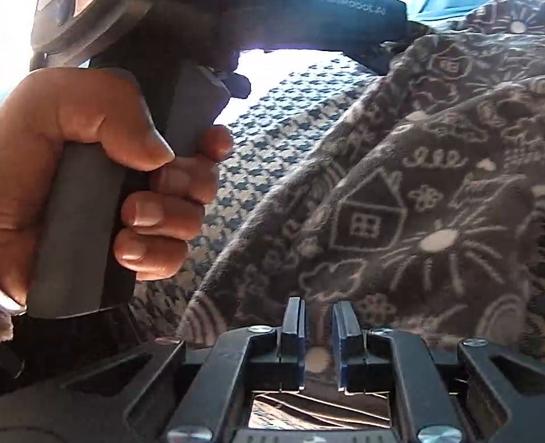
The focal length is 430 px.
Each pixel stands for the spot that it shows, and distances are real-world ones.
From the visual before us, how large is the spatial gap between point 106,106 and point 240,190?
0.211m

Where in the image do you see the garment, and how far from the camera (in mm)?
(430, 178), 220 mm

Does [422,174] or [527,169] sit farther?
[422,174]

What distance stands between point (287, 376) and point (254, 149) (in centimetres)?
31.9

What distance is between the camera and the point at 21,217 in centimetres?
14.1

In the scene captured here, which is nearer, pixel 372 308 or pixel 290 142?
pixel 372 308

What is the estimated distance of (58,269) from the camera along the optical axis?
13.9 centimetres

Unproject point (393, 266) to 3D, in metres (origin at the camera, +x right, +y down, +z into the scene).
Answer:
(0.055, 0.021, 0.190)

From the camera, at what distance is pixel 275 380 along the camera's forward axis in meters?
0.094

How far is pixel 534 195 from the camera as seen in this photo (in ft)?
0.588

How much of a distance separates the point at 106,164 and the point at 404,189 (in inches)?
6.02

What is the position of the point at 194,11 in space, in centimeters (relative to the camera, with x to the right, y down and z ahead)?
(-3.1, -7.8, 14.6)

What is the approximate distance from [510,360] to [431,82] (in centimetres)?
26.0

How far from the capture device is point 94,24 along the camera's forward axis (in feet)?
0.443

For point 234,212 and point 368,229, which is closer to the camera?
point 368,229

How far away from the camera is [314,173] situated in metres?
0.283

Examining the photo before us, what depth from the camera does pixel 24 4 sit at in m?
0.687

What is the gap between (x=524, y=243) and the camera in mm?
169
